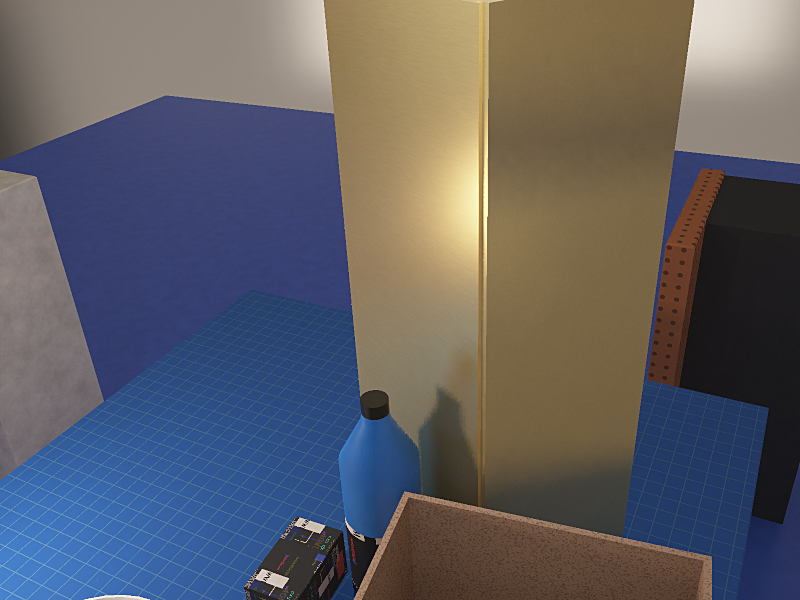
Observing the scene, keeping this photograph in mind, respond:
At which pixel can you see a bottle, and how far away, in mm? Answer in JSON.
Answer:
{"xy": [374, 478], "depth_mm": 806}

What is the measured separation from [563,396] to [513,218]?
0.792ft

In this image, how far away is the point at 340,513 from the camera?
109.0cm

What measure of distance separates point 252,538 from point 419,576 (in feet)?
0.980

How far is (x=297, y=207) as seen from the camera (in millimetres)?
4334

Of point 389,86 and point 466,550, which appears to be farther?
point 466,550

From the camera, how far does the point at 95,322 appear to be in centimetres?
335.7

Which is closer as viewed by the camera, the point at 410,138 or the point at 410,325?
the point at 410,138

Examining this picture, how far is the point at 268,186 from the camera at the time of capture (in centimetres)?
462.9

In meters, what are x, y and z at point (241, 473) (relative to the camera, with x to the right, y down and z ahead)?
(-0.238, 0.261, 1.171)

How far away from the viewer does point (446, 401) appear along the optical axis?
80.8 centimetres

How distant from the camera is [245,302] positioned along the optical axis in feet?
5.304

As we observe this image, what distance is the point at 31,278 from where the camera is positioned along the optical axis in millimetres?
1899

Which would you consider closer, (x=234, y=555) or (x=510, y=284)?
(x=510, y=284)

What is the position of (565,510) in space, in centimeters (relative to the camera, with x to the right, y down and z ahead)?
(19.5, 24.9, 92.0)

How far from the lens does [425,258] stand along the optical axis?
750 millimetres

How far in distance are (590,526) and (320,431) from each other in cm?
46.2

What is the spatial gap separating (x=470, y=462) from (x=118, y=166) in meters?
4.773
